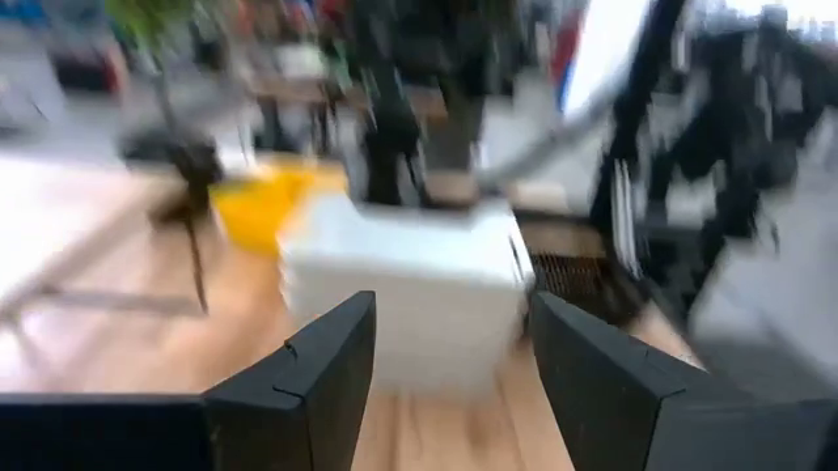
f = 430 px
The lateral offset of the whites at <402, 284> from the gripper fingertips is 2.5 cm to the left.
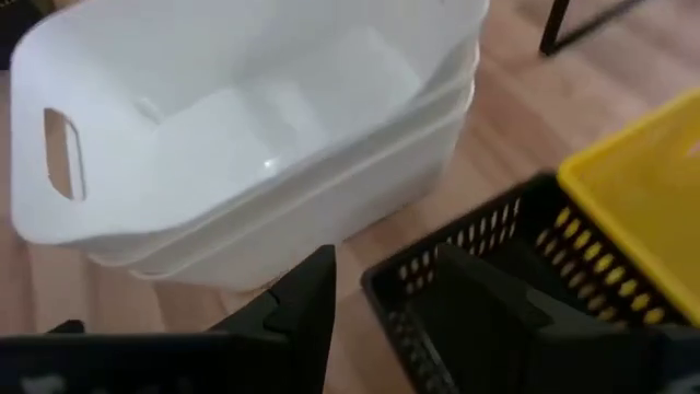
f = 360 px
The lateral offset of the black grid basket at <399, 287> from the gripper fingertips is 1.2 cm to the right.
